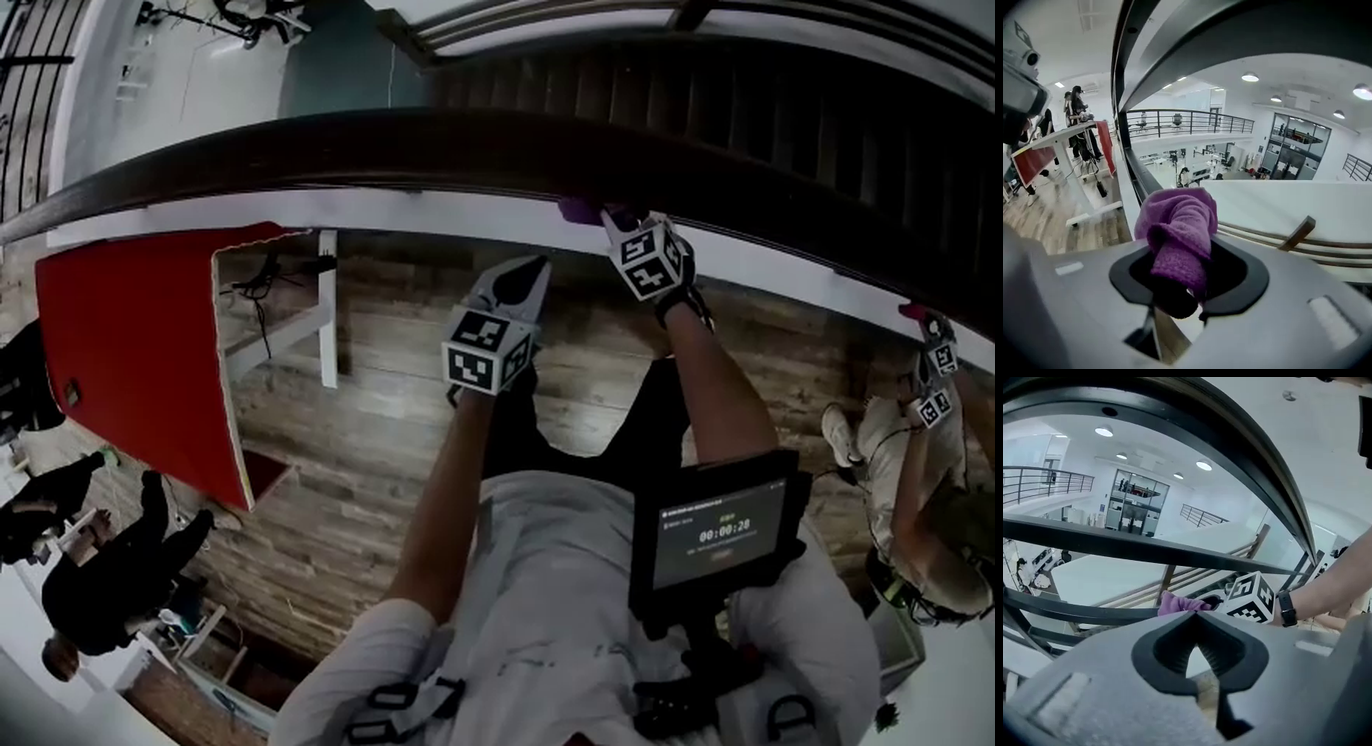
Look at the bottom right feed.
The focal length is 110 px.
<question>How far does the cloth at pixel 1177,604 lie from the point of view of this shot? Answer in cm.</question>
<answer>The depth is 27.3 cm.</answer>
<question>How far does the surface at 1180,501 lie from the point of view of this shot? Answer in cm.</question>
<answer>The depth is 689.0 cm.</answer>
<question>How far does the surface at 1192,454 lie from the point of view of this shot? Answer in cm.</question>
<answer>The depth is 357.8 cm.</answer>
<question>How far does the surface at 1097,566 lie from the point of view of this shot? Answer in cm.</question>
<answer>The depth is 158.9 cm.</answer>
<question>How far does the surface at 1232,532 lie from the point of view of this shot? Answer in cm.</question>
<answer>The depth is 211.7 cm.</answer>
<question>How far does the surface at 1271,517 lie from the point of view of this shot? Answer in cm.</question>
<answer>The depth is 365.6 cm.</answer>
